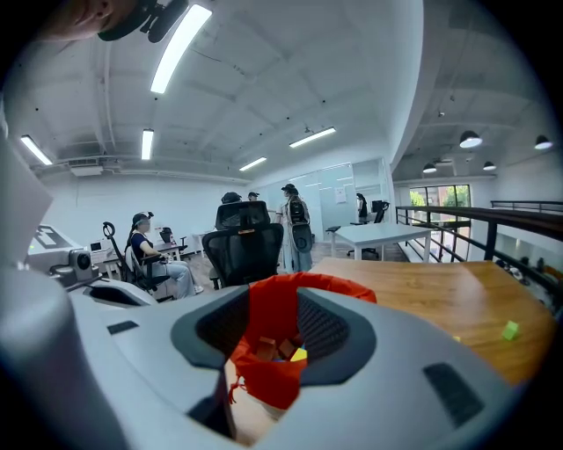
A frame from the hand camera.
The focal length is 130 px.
In terms of distance from the camera, does the point at (255, 152) exceed the point at (305, 257)? Answer in JSON.
Answer: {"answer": true}
Range to the point at (204, 116) (m)? Answer in JSON.
Answer: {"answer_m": 2.51}
What distance is the point at (272, 144) from the camera at (m)? Answer in JSON.
Answer: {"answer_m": 4.11}
Next, the distance between the point at (204, 116) and the point at (305, 257). Measure in m. Answer in JSON.
Answer: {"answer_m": 3.90}
Any idea how far the point at (272, 144) is from the point at (212, 214) (m)? Answer in JSON.
Answer: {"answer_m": 3.30}
